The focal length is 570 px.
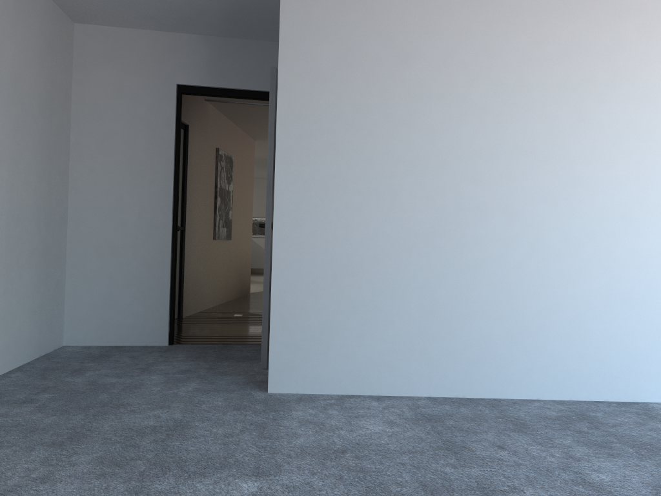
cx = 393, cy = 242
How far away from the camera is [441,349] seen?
10.6ft

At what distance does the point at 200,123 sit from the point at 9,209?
329 centimetres

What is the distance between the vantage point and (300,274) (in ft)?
10.6

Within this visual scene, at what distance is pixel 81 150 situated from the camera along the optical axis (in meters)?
4.41

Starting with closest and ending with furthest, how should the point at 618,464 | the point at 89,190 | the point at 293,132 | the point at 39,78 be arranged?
the point at 618,464, the point at 293,132, the point at 39,78, the point at 89,190

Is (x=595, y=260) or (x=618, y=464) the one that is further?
(x=595, y=260)

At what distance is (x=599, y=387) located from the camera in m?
3.27

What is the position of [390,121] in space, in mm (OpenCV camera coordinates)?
(-15, -692, 3241)

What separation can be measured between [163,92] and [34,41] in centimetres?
96

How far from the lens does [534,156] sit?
3.26m

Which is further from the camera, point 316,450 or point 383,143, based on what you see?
point 383,143

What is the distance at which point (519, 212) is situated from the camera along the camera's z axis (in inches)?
128

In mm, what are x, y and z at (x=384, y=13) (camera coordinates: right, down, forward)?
(-47, -1308, 3244)

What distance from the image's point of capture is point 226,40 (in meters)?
4.61

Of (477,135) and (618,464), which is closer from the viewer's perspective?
(618,464)

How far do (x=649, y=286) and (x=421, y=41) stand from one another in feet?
6.31

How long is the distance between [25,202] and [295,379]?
7.06ft

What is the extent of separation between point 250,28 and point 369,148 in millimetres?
1880

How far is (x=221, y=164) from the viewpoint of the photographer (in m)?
7.35

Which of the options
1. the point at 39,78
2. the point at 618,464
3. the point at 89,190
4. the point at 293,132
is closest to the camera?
the point at 618,464

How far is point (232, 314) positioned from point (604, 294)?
4.51 m

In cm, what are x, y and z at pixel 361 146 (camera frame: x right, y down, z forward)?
(-18, -54, 324)

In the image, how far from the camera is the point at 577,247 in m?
3.27
